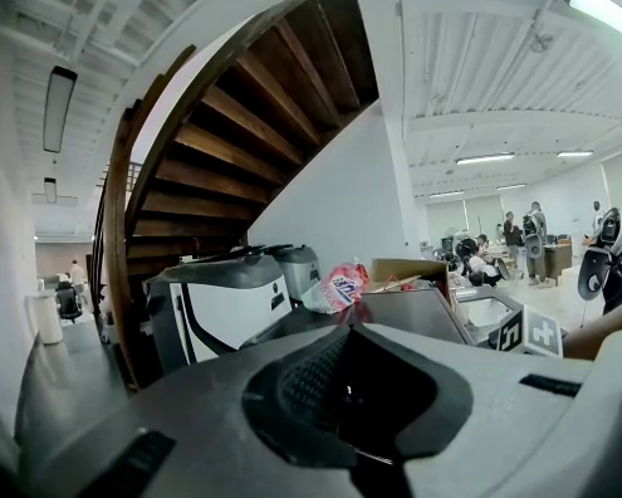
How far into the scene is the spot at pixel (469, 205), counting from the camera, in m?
3.469 metres

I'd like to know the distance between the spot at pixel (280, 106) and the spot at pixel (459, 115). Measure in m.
2.350 metres

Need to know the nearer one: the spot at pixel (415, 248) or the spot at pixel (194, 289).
the spot at pixel (194, 289)

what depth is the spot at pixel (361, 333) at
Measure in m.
0.097 metres

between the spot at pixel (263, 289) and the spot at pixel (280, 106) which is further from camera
the spot at pixel (280, 106)

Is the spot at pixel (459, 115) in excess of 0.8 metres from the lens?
yes

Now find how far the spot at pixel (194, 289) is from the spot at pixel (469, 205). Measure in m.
5.136 metres

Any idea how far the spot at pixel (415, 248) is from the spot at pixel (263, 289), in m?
1.975 metres

